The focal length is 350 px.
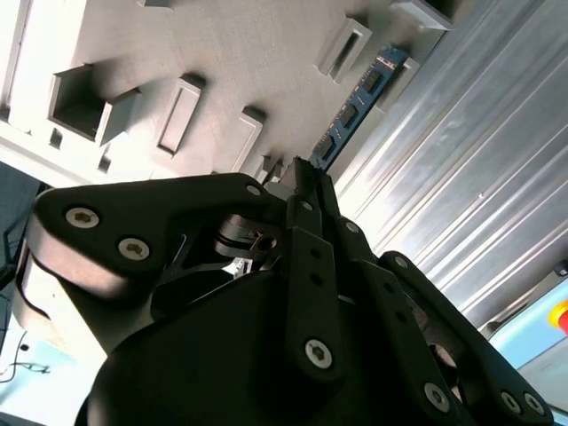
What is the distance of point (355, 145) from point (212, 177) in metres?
0.173

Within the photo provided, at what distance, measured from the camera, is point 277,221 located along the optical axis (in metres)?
0.122

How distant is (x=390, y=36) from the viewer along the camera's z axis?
0.226 meters

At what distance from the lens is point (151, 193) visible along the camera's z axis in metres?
0.093

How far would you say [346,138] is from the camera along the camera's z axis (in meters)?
0.152

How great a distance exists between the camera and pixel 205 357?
0.063 metres

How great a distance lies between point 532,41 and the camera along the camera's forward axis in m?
0.229

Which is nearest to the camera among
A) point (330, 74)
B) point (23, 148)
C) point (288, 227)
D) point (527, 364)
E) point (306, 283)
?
point (306, 283)

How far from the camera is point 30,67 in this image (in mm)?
249

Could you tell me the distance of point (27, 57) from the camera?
0.246 meters

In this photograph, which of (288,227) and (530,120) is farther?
(530,120)

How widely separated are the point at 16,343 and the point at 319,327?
191.3cm

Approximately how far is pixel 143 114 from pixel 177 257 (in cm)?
19.3

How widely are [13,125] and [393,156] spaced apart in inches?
11.71

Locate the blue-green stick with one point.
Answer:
[360, 94]

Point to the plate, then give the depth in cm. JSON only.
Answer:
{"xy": [265, 53], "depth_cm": 23.3}

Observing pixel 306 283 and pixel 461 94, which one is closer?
pixel 306 283

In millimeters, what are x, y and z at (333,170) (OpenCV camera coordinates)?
(39, -31, 275)

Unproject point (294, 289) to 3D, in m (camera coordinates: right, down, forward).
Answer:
(0.003, 0.018, 0.079)
